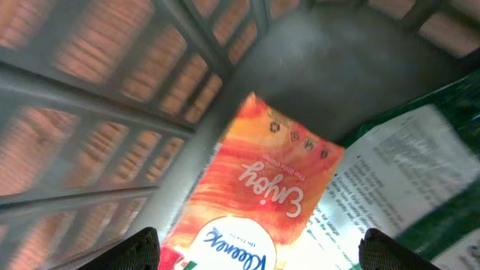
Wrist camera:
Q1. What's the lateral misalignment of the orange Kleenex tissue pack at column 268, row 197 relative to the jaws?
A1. Right by 0.6 centimetres

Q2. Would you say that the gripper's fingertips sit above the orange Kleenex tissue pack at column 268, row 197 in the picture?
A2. No

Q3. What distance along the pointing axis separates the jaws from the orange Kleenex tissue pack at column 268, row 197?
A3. 2.5 centimetres

